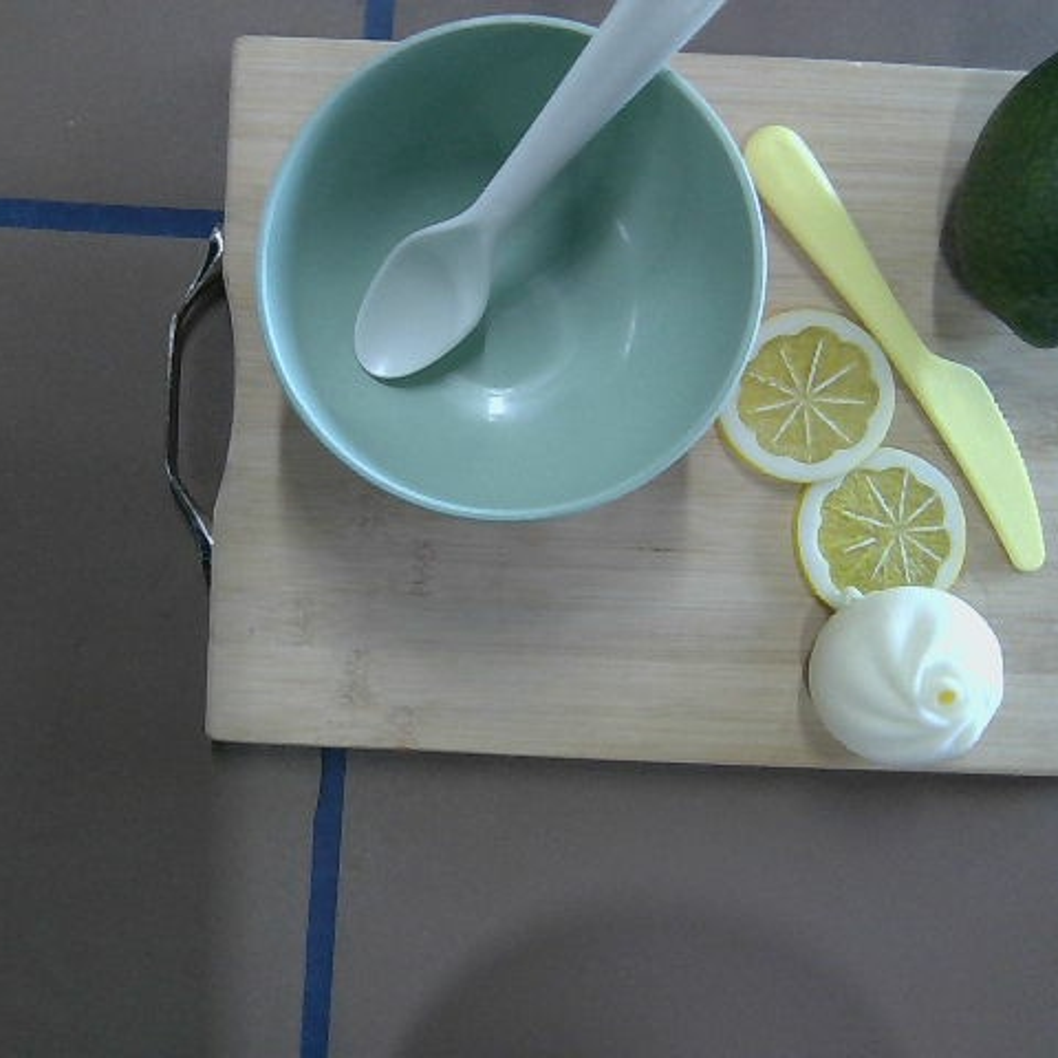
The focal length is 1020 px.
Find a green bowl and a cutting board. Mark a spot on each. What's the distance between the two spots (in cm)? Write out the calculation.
Green bowl: at (512, 265), depth ~ 32.6 cm
Cutting board: at (411, 660), depth ~ 34.9 cm
Gap across the image ~ 13.3 cm
Depth gap = 34.9 - 32.6 = 2.3 cm
Total distance = sqrt(gap across the image**2 + depth gap**2) = sqrt(13.3**2 + 2.3**2) = 13.5 cm
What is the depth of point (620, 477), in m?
0.279
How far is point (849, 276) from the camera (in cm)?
34.6
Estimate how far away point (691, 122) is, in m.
0.279
